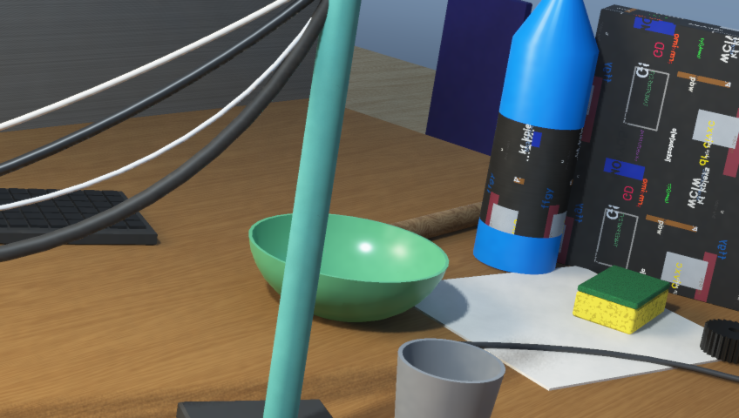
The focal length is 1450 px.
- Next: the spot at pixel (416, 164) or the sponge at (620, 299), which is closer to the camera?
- The sponge at (620, 299)
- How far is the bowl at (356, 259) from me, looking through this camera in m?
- 1.38 m
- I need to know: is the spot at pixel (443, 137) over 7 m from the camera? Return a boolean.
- False
